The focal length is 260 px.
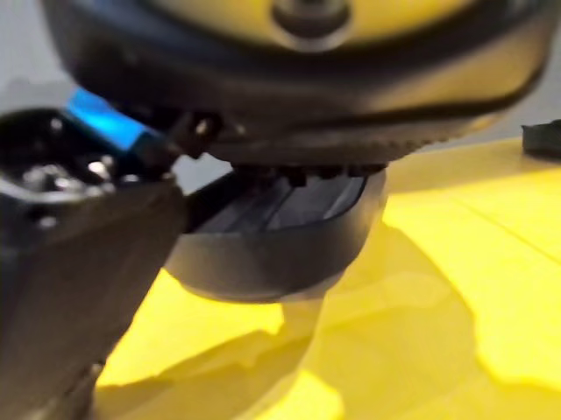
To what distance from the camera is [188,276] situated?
12.1 centimetres

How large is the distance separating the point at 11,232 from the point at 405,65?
6.9cm

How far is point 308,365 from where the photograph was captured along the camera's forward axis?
0.366 feet

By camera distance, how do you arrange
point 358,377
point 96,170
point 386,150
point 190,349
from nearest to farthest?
point 96,170 → point 386,150 → point 358,377 → point 190,349

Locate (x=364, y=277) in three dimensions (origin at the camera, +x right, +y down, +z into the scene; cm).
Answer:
(4.5, 3.6, 15.3)

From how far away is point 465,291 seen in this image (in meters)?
0.13

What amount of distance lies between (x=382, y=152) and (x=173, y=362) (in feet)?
0.41

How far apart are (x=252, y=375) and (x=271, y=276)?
4.2cm

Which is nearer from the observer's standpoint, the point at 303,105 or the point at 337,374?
the point at 303,105

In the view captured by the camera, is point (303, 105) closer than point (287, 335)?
Yes

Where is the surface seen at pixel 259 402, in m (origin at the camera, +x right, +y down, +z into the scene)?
(-0.010, 0.072, 0.103)

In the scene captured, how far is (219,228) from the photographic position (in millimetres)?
206

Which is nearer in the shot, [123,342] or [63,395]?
[63,395]

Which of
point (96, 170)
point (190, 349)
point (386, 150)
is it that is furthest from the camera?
point (190, 349)

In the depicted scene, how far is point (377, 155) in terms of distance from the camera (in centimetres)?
7.1

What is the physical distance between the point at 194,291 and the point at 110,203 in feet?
0.32

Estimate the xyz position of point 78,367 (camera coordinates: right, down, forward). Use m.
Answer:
(-0.045, 0.033, 0.058)

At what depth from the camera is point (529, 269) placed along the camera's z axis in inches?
5.38

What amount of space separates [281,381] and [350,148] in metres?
0.10

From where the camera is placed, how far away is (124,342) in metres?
0.14

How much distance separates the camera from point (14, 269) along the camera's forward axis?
40 millimetres

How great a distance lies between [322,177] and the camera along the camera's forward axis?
3.58 inches
